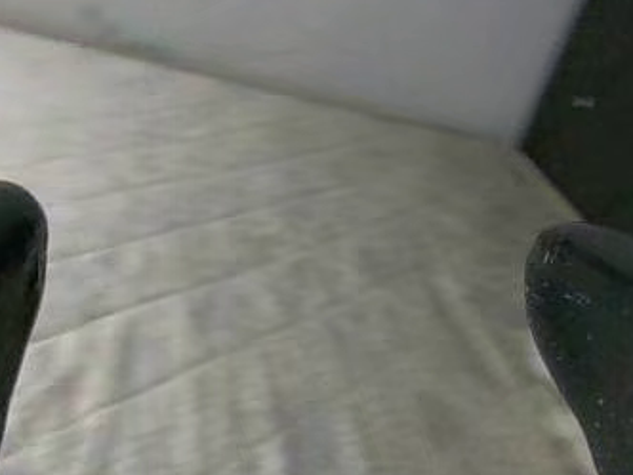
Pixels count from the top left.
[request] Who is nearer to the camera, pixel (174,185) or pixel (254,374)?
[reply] Pixel (254,374)
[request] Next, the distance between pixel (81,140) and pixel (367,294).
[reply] 43.6 cm
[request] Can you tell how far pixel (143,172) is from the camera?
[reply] 98.8 cm
